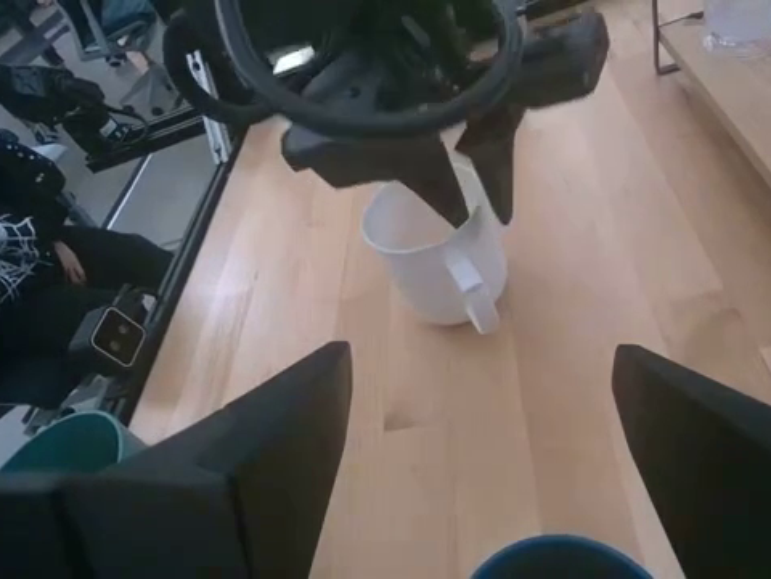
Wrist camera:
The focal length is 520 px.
**Question:** If the picture were flipped upside down, would the dark blue cup be below the white mug?
**Answer:** No.

**Question:** Sweeping a ruler's edge top-to-bottom across the picture, which object does it meet first, the white mug or the dark blue cup?
**Answer:** The white mug.

**Question:** In a re-render with exponential distance fog, which would show stronger contrast, the white mug or the dark blue cup?
**Answer:** The dark blue cup.

**Question:** If this were one lens of a stereo pair, which would show the smaller disparity between left and right images: the white mug or the dark blue cup?
**Answer:** The white mug.

**Question:** In photo terms, if a rope tied to the dark blue cup is pulled rightwards, does the dark blue cup move toward the centre or away from the centre?
**Answer:** Away from the centre.

